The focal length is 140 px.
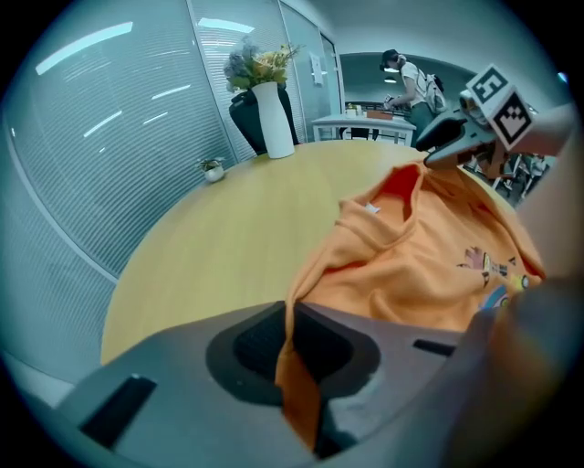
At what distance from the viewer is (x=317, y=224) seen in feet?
0.589

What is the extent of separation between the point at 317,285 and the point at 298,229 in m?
0.081

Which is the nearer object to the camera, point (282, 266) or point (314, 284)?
point (314, 284)

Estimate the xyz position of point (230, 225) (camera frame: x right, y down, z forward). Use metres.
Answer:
(-0.099, -0.014, 0.219)

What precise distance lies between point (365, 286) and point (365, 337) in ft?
0.223

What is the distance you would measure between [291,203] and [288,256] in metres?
0.105

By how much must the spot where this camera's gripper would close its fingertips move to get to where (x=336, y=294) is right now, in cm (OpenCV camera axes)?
(3.3, 0.0, 0.1)

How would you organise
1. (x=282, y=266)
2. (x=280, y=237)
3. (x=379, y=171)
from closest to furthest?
(x=282, y=266) < (x=280, y=237) < (x=379, y=171)

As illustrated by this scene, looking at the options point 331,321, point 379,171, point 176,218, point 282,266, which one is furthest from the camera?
point 176,218

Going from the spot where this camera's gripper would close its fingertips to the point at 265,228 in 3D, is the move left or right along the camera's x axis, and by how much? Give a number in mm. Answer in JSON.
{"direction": "left", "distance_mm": 42}

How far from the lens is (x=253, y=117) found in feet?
2.065

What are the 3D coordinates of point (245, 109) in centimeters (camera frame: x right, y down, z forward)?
(-24.7, -69.0, 58.8)

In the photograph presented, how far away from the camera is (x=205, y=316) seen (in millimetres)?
120

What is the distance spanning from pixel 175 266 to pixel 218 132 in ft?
3.080

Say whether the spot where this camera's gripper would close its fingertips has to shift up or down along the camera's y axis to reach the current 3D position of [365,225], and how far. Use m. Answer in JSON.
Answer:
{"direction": "up", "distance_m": 0.062}

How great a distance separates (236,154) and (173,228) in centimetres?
85.4

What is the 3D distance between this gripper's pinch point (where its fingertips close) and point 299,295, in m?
0.001

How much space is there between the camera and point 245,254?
169mm

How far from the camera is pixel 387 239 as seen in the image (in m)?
0.123

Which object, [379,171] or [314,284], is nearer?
[314,284]

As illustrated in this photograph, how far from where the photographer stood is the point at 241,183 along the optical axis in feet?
1.110

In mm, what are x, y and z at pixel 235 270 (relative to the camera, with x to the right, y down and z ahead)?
(-64, 43, 155)

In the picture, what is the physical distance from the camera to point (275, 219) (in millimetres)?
203

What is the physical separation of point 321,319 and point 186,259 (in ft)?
0.697

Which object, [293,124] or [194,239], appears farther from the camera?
[293,124]

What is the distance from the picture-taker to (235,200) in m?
0.276

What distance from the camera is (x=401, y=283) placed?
10.2cm
